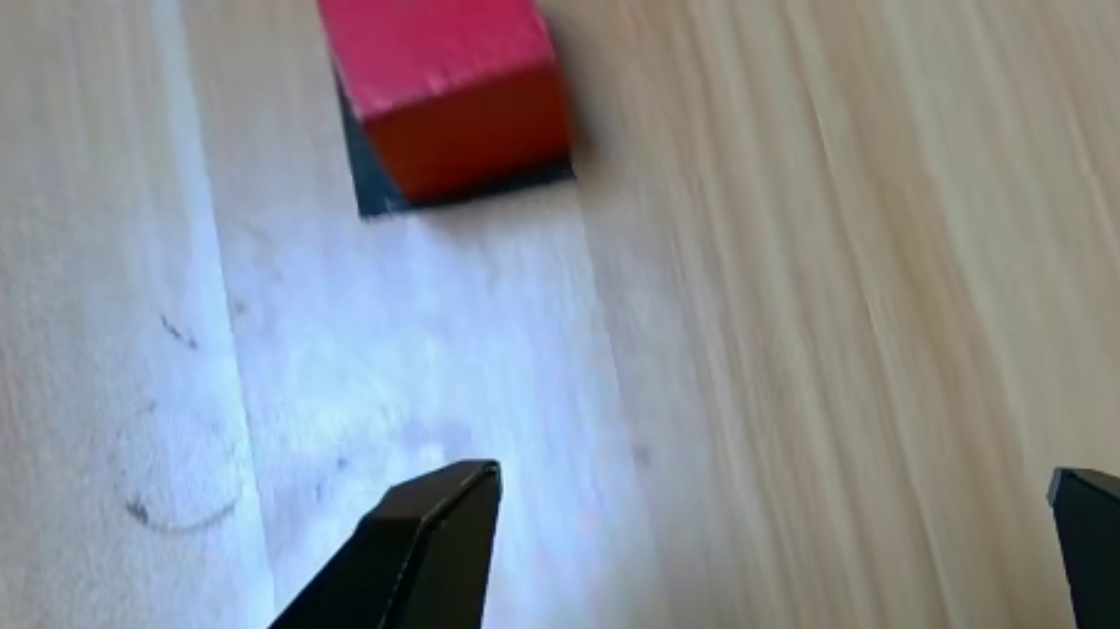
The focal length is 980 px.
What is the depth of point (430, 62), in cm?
18.1
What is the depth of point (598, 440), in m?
0.210
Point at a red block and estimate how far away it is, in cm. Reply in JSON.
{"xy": [435, 33], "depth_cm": 18.2}
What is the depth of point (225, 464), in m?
0.206
